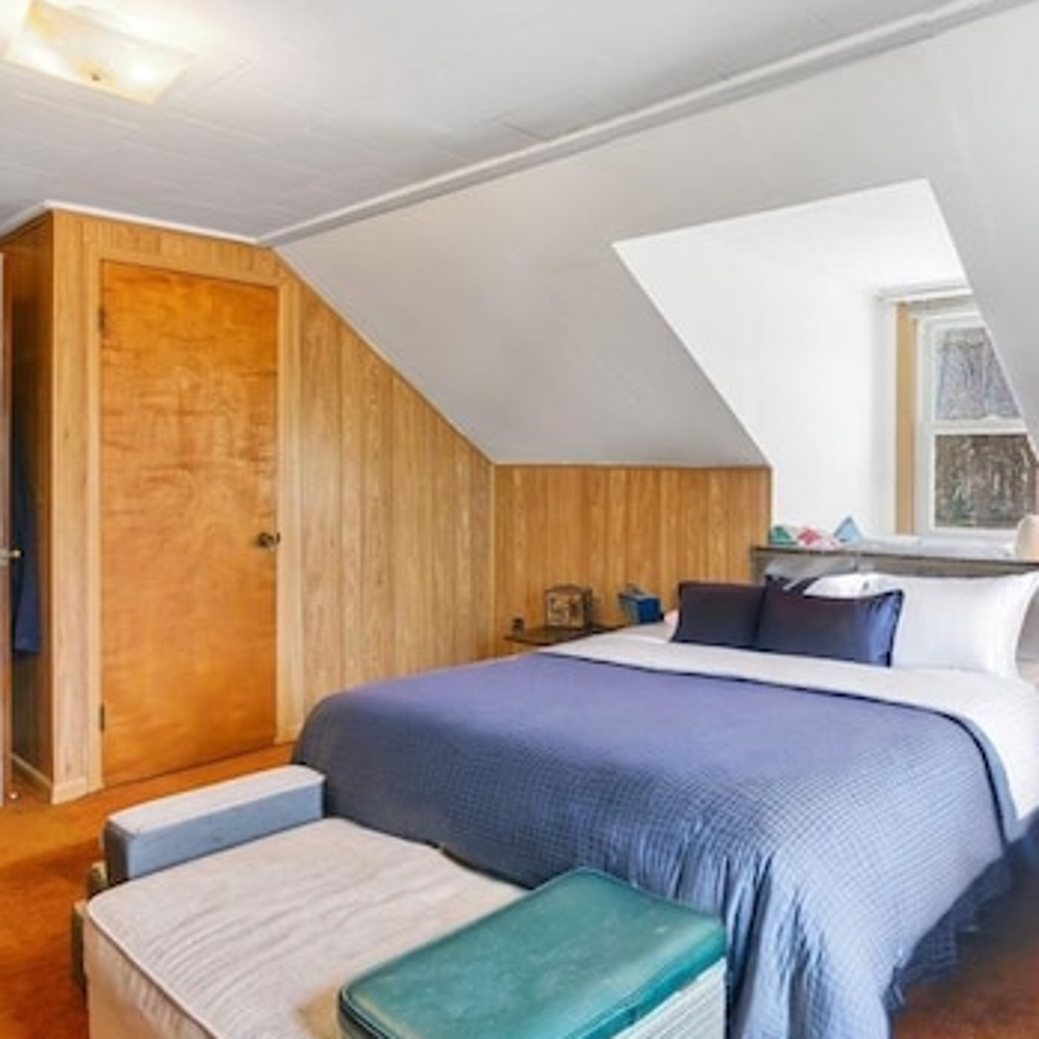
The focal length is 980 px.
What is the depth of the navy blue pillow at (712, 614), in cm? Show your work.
Endpoints: (676, 614), (762, 614)
True span: about 29.3 cm
Span in pixels = 762 - 676 = 86 px
Depth = focal length * true span / span in pixels = 980 * 29.3 / 86 = 333.9 cm
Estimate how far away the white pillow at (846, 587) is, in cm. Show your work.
Endpoints: (805, 589), (882, 583)
True span: about 26.3 cm
Span in pixels = sqrt((882 - 805)^2 + (589 - 583)^2) = 77 px
Depth = focal length * true span / span in pixels = 980 * 26.3 / 77 = 334.7 cm
